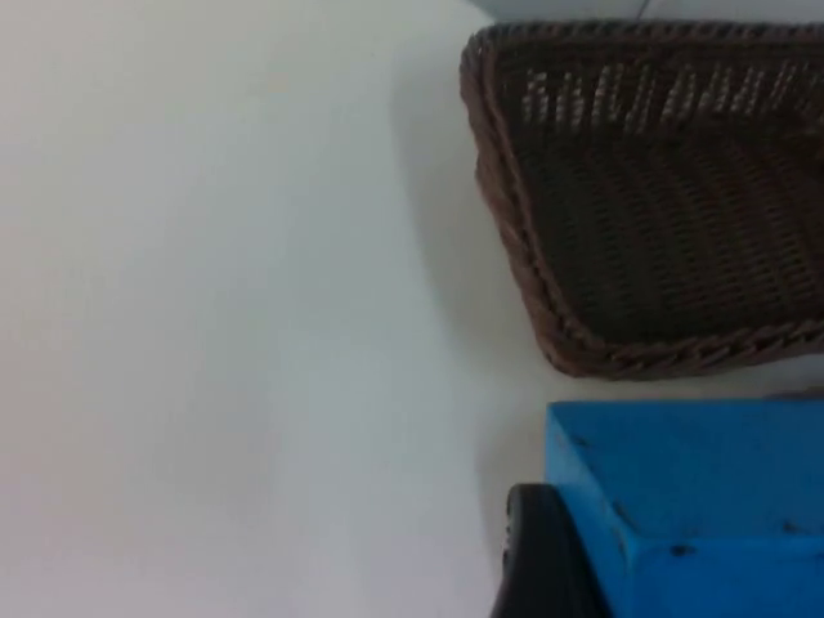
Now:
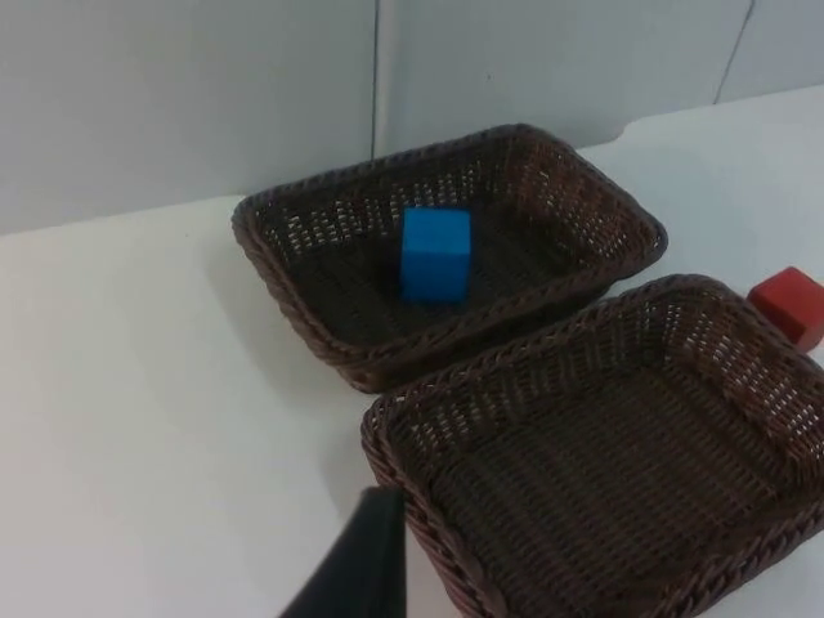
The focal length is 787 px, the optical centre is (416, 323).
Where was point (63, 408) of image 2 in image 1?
[165, 253]
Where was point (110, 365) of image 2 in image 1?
[238, 206]
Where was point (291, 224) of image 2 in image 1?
[532, 83]
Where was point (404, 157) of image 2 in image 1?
[719, 32]
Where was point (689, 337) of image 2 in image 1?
out of view
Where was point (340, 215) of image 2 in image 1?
[599, 89]
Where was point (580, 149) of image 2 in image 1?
out of view
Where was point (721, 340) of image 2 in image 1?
out of view
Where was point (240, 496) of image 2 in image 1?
[366, 464]
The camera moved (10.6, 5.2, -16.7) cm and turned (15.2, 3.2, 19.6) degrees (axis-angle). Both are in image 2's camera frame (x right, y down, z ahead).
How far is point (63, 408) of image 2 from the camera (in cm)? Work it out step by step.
In image 1: (165, 253)
Lens distortion: small
With the camera's turn undone = (165, 253) rotated by (-15.2, -3.2, -19.6) degrees = (136, 561)
Shift in y = 561 - 408 = 153 px
Pixels from centre = 561 - 323 = 238 px
Depth = (focal length * move down - pixels from centre * move ahead) / shift = (787 * 5.2 - 238 * (-16.7)) / 153 = (4092.4 - (-3974.6)) / 153 = 8067 / 153 = 52.7 cm
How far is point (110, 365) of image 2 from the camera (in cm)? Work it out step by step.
In image 1: (238, 206)
Lens distortion: small
With the camera's turn undone = (238, 206) rotated by (-15.2, -3.2, -19.6) degrees = (197, 488)
Shift in y = 488 - 365 = 123 px
Pixels from centre = 488 - 323 = 165 px
Depth = (focal length * move down - pixels from centre * move ahead) / shift = (787 * 5.2 - 165 * (-16.7)) / 123 = (4092.4 - (-2755.5)) / 123 = 6847.9 / 123 = 55.7 cm
